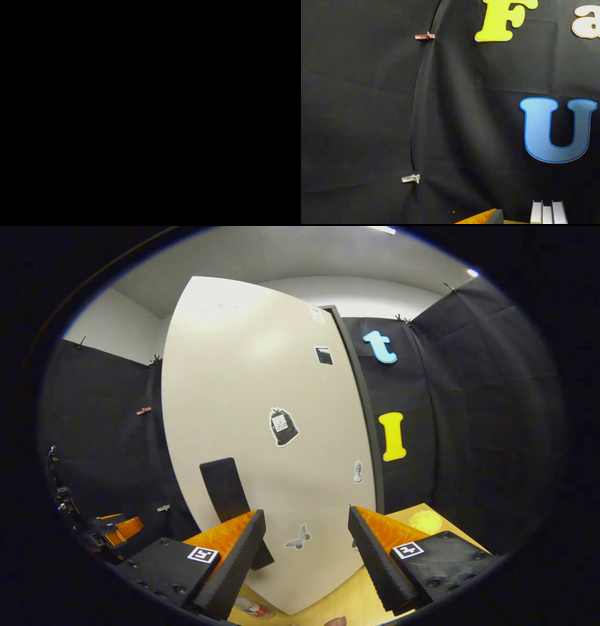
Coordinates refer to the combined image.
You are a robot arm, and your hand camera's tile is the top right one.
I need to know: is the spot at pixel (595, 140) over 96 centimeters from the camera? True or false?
false
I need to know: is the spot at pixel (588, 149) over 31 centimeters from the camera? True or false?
true
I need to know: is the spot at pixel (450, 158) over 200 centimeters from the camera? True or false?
false
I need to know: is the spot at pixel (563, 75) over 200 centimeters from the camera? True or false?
false
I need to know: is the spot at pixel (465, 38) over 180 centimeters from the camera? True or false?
false
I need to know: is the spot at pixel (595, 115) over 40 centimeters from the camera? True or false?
true
